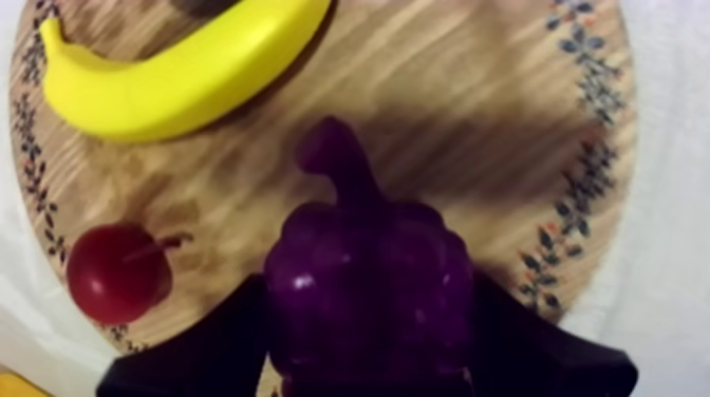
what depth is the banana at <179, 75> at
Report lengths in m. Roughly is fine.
Its depth is about 0.13 meters.

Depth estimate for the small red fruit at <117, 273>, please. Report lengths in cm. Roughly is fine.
The depth is 16 centimeters.

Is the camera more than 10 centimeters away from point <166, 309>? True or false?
true

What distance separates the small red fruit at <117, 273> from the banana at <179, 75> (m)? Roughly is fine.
About 0.09 meters apart.

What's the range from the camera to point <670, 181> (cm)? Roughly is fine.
Close to 15 centimeters.

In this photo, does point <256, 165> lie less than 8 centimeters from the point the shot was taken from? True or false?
false

